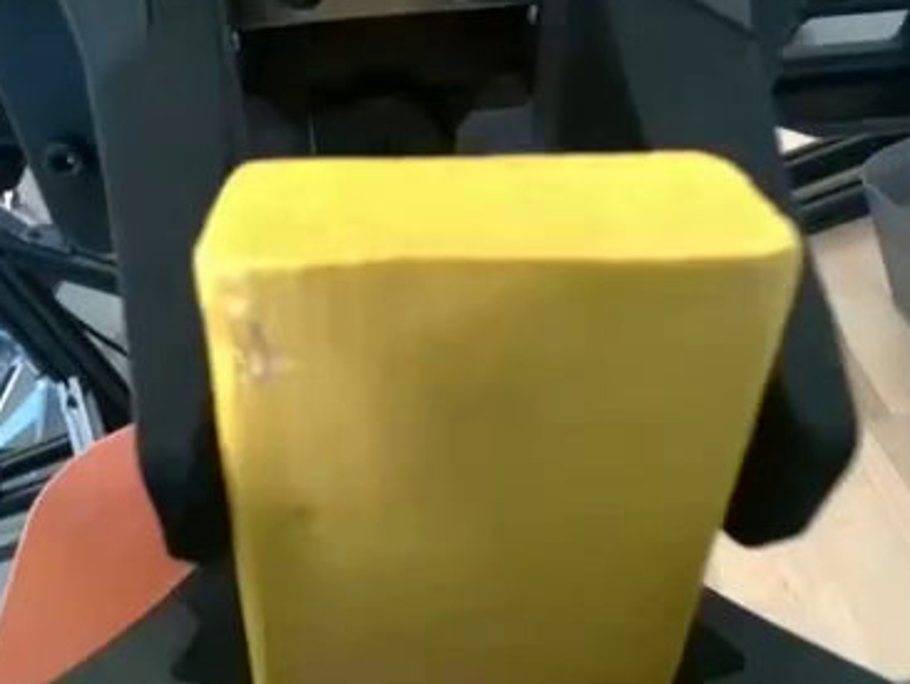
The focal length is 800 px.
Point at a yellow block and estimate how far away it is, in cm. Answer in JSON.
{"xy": [498, 319], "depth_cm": 4.5}
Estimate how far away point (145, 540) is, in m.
0.509
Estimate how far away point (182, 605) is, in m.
0.070
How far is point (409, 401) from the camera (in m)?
0.048
